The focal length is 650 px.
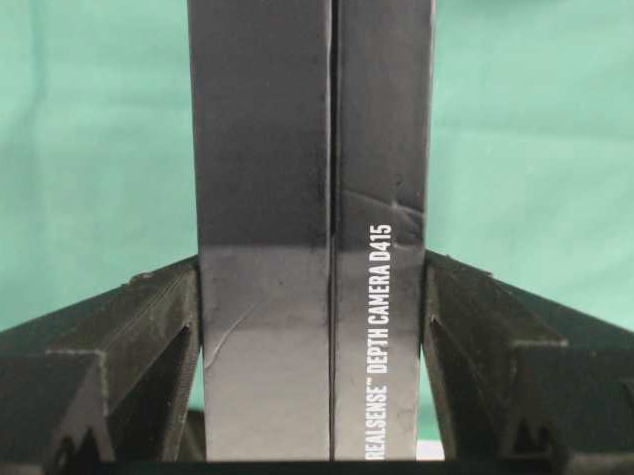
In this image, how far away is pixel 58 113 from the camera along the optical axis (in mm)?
429

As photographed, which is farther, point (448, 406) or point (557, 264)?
point (557, 264)

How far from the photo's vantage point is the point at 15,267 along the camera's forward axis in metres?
0.47

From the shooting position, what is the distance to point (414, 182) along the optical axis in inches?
4.97

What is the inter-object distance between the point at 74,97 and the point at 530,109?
29.1 cm

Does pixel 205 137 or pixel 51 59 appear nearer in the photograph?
pixel 205 137

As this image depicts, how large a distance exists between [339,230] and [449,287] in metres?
0.02

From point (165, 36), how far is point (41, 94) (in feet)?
0.31

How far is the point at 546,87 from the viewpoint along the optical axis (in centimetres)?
39.7

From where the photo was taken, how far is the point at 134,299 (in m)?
0.12

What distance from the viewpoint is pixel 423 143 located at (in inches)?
4.88

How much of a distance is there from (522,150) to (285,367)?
316 millimetres

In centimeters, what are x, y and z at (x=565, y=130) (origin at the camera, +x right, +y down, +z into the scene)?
(15.4, -6.6, 40.5)

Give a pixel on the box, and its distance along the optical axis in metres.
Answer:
(312,198), 0.126 metres

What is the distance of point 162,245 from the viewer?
453mm

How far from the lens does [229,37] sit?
0.12 meters

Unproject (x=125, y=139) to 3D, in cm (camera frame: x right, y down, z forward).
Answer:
(-12.7, -6.5, 43.0)

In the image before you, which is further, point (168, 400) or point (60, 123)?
point (60, 123)
